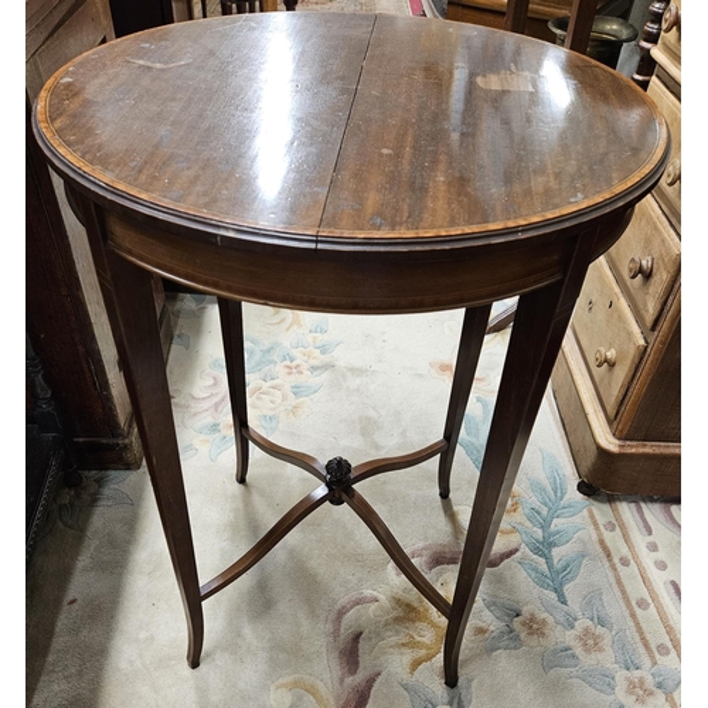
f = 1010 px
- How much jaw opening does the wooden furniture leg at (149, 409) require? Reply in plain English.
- About 0.040 meters.
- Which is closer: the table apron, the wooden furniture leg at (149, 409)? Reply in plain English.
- The table apron is nearer the lens.
